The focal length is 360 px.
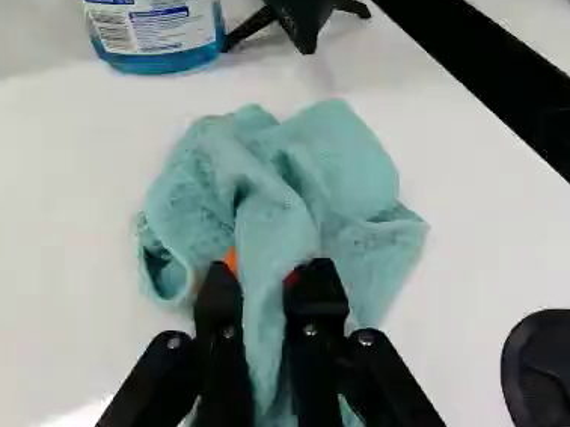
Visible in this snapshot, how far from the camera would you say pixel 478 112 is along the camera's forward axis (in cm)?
29.0

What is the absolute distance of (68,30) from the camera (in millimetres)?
325

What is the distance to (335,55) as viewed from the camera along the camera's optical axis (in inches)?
12.62

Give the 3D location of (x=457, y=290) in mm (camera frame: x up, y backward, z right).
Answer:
(-44, -216, 99)

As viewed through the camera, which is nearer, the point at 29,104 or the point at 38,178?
the point at 38,178

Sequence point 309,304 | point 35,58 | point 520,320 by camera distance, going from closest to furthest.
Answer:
point 309,304
point 520,320
point 35,58

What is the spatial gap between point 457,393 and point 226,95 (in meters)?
0.250

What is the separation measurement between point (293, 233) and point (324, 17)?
185mm

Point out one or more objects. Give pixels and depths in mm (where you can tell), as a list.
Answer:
- green towel [341, 174]
- white table [3, 279]: 205 mm

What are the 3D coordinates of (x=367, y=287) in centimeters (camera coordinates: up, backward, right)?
(-4.0, -20.3, 4.5)

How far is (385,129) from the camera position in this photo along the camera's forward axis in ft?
0.910

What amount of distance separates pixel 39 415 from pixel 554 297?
0.915 feet

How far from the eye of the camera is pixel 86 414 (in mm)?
175

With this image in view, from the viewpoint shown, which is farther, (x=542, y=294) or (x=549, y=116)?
(x=549, y=116)

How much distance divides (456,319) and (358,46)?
0.247 metres

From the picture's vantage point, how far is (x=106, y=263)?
21.4 cm

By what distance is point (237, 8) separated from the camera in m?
0.354

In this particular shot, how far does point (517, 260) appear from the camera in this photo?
8.92 inches
